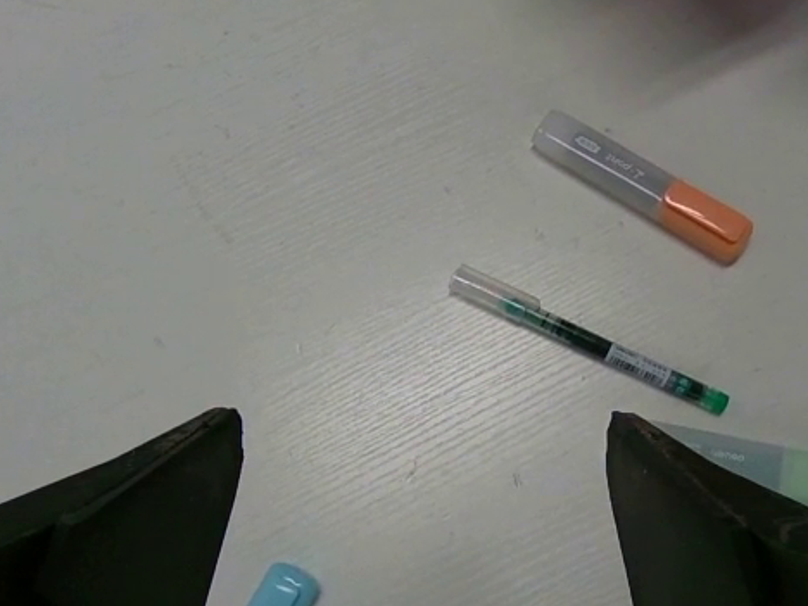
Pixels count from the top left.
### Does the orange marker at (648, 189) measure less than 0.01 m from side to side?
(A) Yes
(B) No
B

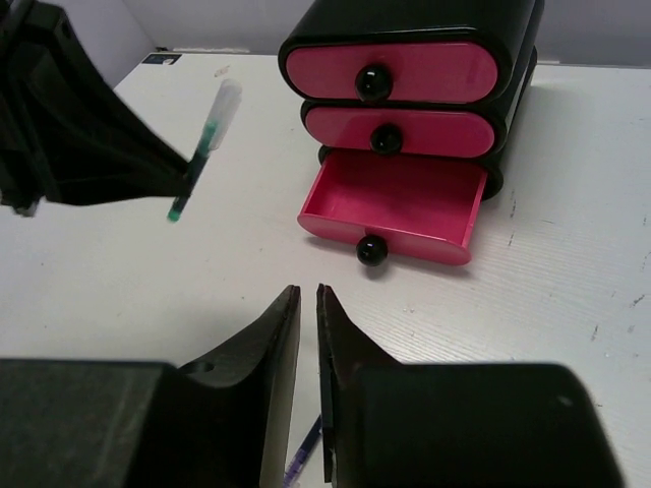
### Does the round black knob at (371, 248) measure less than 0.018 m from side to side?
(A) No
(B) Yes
A

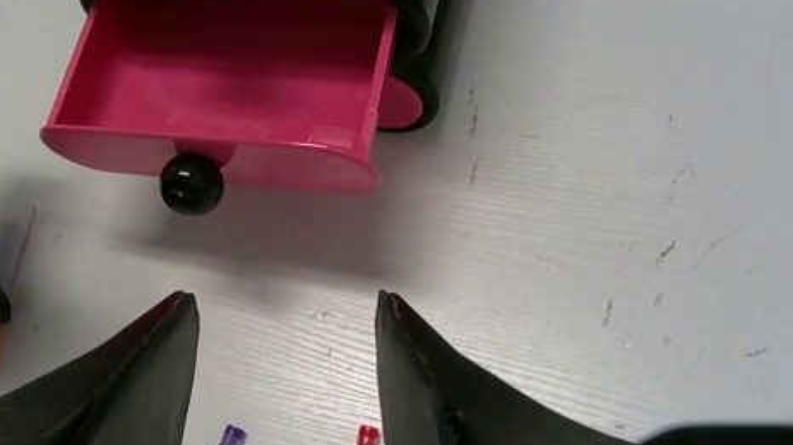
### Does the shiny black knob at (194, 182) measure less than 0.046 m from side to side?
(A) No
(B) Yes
B

